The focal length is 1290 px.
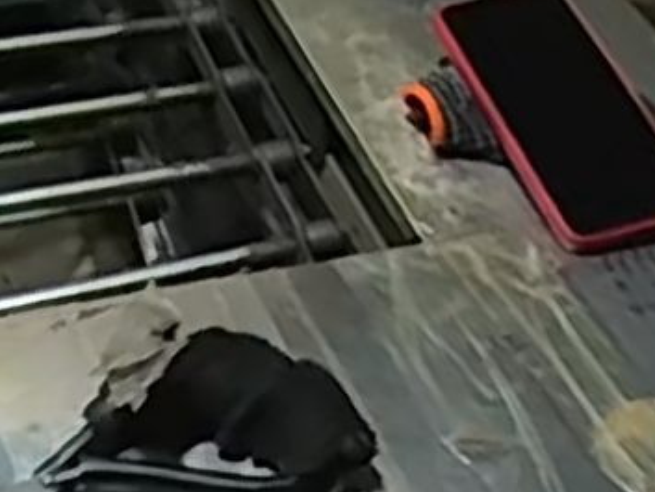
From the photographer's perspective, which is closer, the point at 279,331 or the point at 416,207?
the point at 279,331

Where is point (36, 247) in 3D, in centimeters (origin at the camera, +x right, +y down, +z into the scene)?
(-34.3, 0.2, 150.5)

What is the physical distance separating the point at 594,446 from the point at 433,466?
69mm

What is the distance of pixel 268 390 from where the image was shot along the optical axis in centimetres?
46.9

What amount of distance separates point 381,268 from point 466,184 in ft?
0.266

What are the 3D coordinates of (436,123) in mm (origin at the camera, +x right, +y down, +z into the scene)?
(52, -59, 628)

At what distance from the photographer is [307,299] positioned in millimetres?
552

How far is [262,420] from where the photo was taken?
473 mm

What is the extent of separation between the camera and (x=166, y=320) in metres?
0.480

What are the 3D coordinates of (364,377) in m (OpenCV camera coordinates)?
(0.015, 0.053, 0.523)

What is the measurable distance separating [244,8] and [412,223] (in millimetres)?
221

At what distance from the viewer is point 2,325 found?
1.715ft

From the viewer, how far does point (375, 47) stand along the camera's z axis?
69.5 centimetres

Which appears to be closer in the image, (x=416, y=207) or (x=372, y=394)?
(x=372, y=394)

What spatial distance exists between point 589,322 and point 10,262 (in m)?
1.025

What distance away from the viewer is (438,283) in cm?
57.4

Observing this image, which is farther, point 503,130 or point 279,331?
point 503,130

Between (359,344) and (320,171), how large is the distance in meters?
0.193

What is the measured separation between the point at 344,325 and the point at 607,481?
0.123 metres

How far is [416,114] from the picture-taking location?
0.650m

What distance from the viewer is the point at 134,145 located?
1023mm
